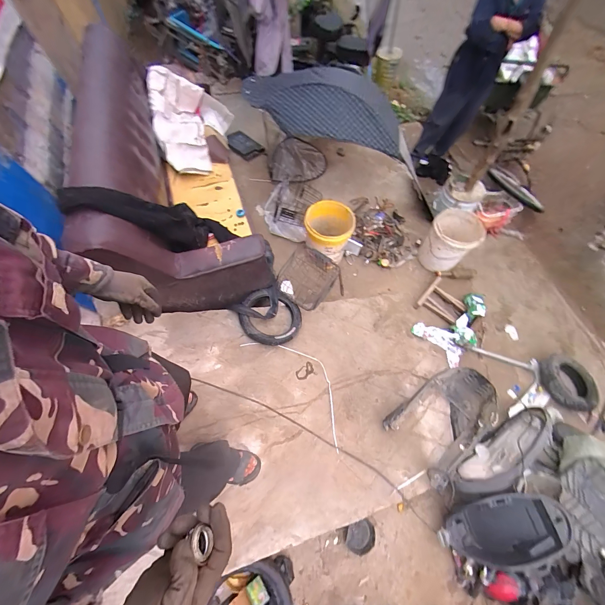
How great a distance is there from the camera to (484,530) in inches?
50.09

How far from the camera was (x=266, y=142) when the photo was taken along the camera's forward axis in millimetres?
2106

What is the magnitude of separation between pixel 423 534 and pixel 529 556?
38.9 centimetres

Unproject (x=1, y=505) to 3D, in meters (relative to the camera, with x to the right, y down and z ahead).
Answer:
(-0.193, 0.130, 0.183)

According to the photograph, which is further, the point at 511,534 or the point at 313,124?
the point at 313,124

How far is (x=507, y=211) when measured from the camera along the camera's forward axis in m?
2.075

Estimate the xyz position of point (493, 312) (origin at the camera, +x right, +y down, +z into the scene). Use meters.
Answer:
(1.216, 0.063, 1.817)

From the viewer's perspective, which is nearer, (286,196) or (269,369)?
(269,369)

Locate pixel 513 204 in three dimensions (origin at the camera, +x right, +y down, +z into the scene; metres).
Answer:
(1.549, -0.716, 2.099)

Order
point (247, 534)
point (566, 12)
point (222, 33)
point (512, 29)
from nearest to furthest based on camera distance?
point (247, 534) < point (566, 12) < point (512, 29) < point (222, 33)

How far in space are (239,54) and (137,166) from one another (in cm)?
147.0

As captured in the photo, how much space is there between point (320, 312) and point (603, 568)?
5.394ft

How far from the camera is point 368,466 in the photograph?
1311 mm

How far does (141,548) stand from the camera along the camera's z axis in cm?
44.9

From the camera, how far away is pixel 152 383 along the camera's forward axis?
531 mm

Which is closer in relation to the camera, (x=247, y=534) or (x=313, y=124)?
(x=247, y=534)

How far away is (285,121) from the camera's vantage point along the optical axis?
1.687m

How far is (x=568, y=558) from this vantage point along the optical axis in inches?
47.48

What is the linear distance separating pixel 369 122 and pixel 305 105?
0.372m

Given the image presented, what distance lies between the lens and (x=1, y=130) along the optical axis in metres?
1.037

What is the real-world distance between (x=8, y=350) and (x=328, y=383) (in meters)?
1.399

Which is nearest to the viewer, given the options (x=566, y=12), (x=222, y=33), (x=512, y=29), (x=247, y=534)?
(x=247, y=534)

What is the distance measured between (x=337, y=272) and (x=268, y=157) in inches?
49.09
